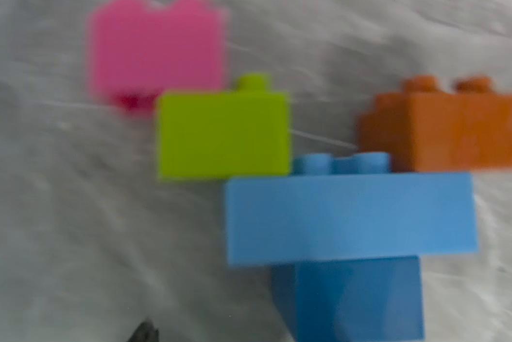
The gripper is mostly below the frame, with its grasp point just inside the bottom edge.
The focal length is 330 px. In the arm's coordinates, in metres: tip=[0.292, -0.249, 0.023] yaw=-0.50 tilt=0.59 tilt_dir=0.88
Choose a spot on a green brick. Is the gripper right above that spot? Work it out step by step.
Green brick: pixel (225, 136)
Where the gripper would land: (237, 323)
Error right in the picture ~ -0.005 m
Error up in the picture ~ 0.052 m
Picture right, in the arm's axes = (cos(yaw), sin(yaw)) = (cos(-0.50), sin(-0.50)) = (0.878, -0.479)
Picture up, in the arm's axes = (-sin(yaw), cos(yaw)) = (0.479, 0.878)
Move = error right * picture right + error up * picture up = -0.005 * (0.878, -0.479) + 0.052 * (0.479, 0.878) = (0.021, 0.048) m
Goal = tip + move = (0.292, -0.249) + (0.021, 0.048) = (0.313, -0.201) m
Distance to move = sqrt(0.021**2 + 0.048**2) = 0.052 m
Lined up (within 0.02 m)? 0.052 >= 0.02, so no
